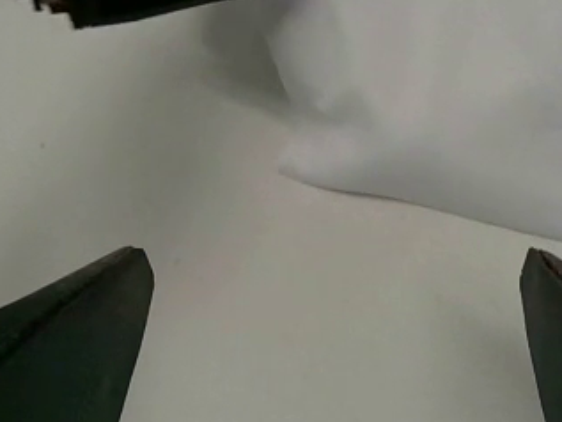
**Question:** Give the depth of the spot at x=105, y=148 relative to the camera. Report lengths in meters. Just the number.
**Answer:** 0.515

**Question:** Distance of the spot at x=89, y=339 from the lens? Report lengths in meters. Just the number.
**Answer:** 0.122

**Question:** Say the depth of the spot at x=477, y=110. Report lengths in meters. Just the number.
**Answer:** 0.281

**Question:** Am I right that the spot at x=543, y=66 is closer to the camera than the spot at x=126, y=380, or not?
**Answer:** Nope.

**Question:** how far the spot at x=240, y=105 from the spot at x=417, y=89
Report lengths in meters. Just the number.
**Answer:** 0.143

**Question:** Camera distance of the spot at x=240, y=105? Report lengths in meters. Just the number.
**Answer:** 0.412

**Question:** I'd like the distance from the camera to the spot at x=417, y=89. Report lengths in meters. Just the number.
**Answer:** 0.296

